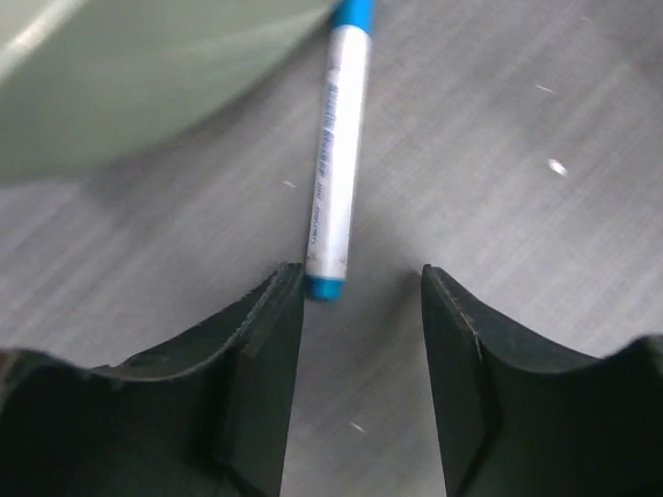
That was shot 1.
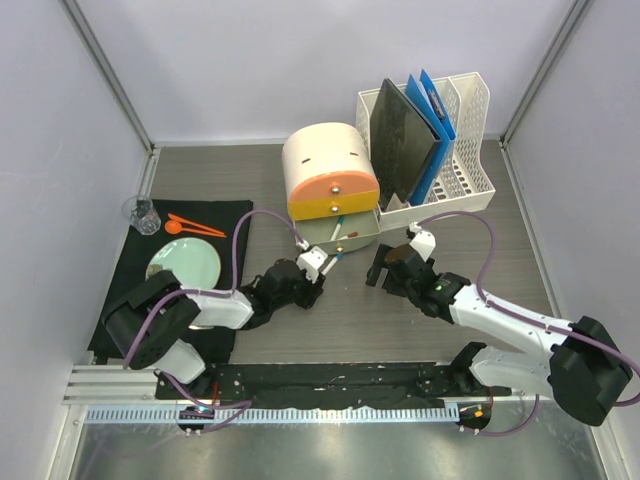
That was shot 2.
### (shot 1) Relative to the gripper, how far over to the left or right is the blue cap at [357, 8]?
0.001 m left

